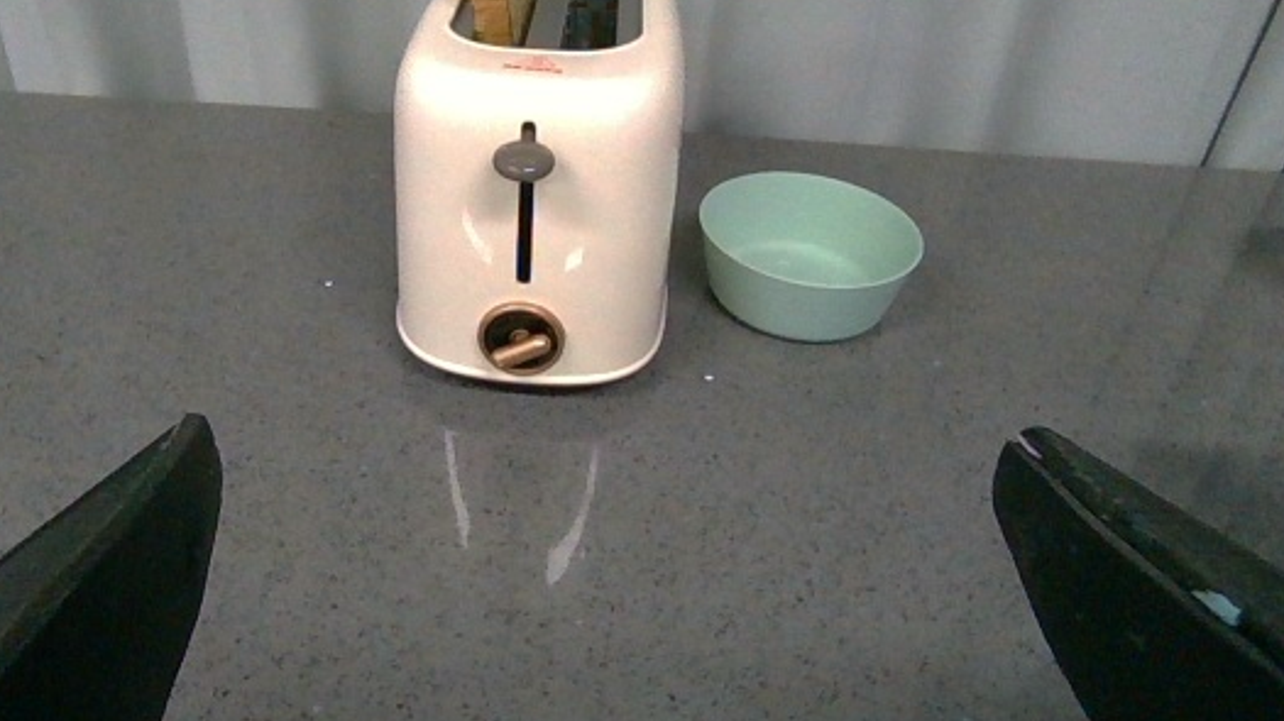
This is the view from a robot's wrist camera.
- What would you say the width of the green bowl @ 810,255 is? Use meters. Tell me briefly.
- The true width of the green bowl @ 810,255 is 0.113 m.
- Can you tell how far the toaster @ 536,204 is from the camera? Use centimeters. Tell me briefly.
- From the lens, the toaster @ 536,204 is about 40.8 cm away.
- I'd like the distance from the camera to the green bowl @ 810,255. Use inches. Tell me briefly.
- From the viewpoint of this photo, the green bowl @ 810,255 is 23.1 in away.
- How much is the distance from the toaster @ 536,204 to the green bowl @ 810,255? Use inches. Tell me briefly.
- From the toaster @ 536,204 to the green bowl @ 810,255 it is 9.7 in.
